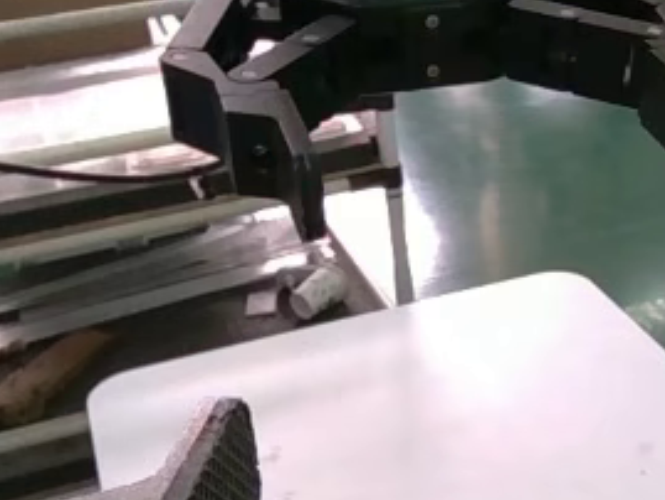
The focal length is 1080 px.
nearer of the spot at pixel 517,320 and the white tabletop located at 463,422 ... white tabletop located at 463,422
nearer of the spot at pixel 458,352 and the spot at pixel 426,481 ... spot at pixel 426,481
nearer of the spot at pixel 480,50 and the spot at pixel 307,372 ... spot at pixel 480,50
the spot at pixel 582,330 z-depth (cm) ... 114.7
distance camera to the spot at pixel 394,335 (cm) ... 118.1
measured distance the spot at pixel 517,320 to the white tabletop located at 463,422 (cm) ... 19.7
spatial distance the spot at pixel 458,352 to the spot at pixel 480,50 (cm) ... 80.2
